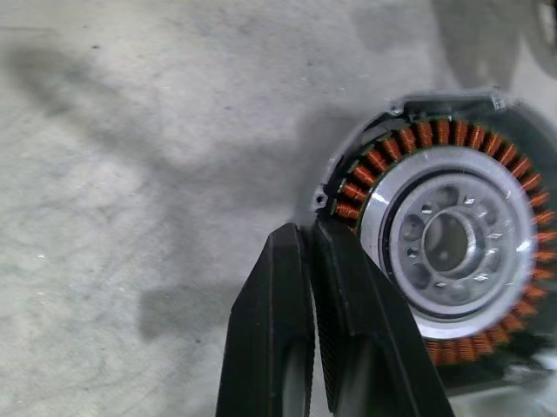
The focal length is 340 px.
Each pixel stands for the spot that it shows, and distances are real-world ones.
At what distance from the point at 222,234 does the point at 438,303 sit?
0.068 m

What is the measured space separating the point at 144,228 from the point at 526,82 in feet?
0.584

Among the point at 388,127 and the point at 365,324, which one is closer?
the point at 365,324

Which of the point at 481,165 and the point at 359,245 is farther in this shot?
the point at 481,165

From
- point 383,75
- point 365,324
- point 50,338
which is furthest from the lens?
point 383,75

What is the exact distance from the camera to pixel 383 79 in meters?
0.132

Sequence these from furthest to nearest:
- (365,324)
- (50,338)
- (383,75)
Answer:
(383,75) > (50,338) > (365,324)

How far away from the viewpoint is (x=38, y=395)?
0.301ft

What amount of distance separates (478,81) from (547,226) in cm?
7.4

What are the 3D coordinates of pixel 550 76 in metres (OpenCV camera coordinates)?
(0.133, -0.064, 0.163)

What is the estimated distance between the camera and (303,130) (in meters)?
0.120

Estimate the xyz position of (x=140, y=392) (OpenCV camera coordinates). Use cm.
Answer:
(-3.8, 5.3, 9.9)

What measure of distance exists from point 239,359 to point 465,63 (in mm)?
153

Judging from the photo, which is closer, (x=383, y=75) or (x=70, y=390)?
(x=70, y=390)

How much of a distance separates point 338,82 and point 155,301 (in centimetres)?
9.8

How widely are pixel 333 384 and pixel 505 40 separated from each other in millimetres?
171

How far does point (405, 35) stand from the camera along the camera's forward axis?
138 mm

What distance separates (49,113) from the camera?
9.6 cm

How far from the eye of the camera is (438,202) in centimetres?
10.4

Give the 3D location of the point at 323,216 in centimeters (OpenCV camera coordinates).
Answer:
(1.5, 0.2, 10.4)

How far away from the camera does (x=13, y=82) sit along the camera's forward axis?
0.308ft

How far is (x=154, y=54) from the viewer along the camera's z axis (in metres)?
0.107

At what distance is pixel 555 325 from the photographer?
4.21 inches
